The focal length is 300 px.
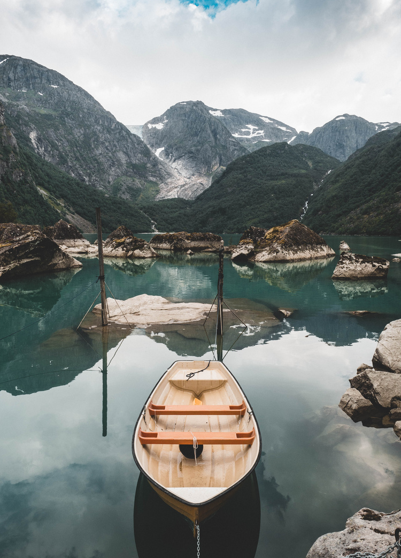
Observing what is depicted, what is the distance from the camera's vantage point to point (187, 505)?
13.2ft

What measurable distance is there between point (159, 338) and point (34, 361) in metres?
5.52

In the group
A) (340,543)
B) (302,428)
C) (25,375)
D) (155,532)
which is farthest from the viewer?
(25,375)

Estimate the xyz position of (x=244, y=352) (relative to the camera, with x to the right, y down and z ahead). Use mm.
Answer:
(1939, 3258, 13262)

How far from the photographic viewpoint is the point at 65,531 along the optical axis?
493 cm

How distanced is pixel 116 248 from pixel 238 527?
58663 mm

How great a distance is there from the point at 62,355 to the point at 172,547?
393 inches

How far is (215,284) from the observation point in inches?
1218

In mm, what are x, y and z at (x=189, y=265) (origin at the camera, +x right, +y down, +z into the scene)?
(-1729, -2122, 46362)

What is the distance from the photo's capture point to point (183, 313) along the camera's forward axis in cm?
1870

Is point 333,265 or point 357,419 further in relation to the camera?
point 333,265

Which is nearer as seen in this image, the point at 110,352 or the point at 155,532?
the point at 155,532

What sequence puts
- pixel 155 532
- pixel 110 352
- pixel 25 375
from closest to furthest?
1. pixel 155 532
2. pixel 25 375
3. pixel 110 352

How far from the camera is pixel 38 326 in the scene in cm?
1724

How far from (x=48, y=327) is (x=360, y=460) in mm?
16069

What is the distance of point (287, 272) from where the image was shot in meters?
37.4

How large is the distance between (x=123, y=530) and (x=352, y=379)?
7.84m

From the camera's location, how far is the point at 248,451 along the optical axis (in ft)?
17.6

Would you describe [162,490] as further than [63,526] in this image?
No

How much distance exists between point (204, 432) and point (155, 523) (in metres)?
1.58

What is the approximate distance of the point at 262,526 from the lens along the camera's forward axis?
4.96m

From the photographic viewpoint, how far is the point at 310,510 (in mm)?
5297

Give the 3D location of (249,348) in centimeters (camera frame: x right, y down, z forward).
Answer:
(227, 319, 1368)
